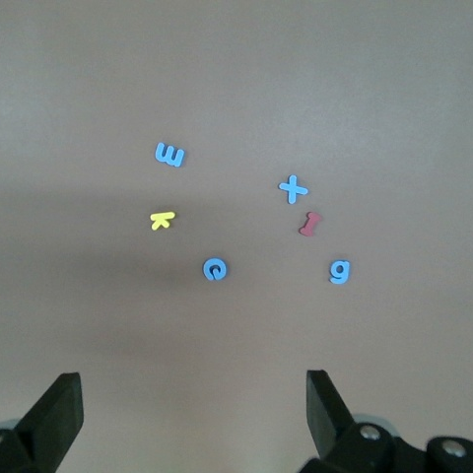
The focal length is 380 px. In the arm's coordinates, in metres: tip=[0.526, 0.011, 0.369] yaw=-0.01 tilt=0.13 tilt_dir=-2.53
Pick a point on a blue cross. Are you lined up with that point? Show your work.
Blue cross: at (291, 187)
Spot straight below the gripper: (236, 231)
Error right in the image ≈ 0.071 m
Error up in the image ≈ 0.059 m
Image right, in the arm's axes = (cos(yaw), sin(yaw)) = (cos(-0.01), sin(-0.01)) = (1.000, -0.010)
Image up, in the arm's axes = (-sin(yaw), cos(yaw)) = (0.010, 1.000)
Move = error right · image right + error up · image up = 0.071 · (1.000, -0.010) + 0.059 · (0.010, 1.000) = (0.072, 0.058) m
Goal = tip + move = (0.526, 0.011) + (0.072, 0.058) = (0.598, 0.069) m
Length of the move = √(0.072² + 0.058²) = 0.092 m
Lined up (within 0.02 m)? 0.092 ≥ 0.02, so no
